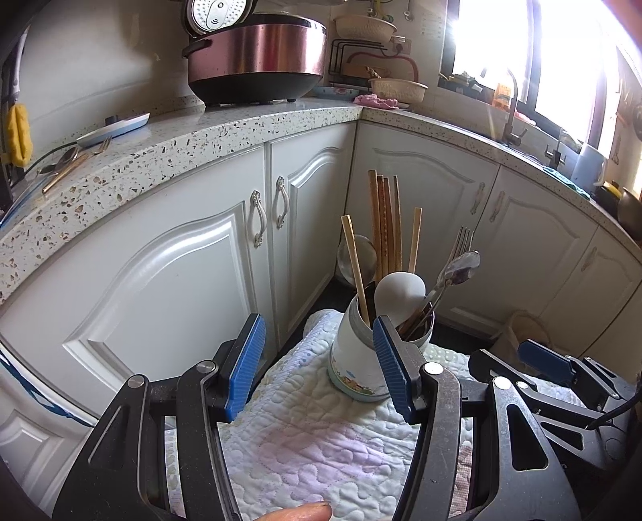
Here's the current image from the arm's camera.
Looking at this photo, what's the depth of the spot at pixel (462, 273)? 20.0cm.
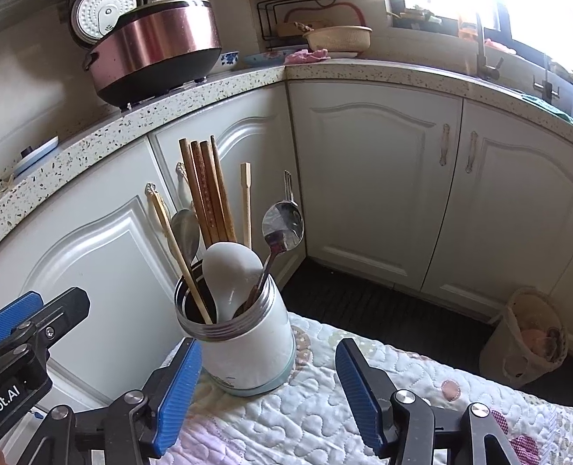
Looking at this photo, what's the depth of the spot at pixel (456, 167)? 57.0cm.
